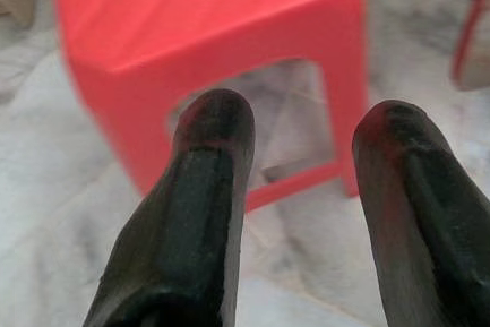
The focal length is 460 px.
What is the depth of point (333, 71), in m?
0.45
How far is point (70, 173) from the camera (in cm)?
81.8
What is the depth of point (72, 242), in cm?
75.6
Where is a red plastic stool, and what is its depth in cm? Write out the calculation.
Position in the image: (205, 2)
Edge pixels: (63, 56), (364, 10)
Apparent size = √((364 - 63)² + (56 - 10)²) = 304 px
True size ≈ 26.6 cm
Distance from the camera = focal length × true size / apparent size = 460 × 26.6 / 304 = 40.2 cm
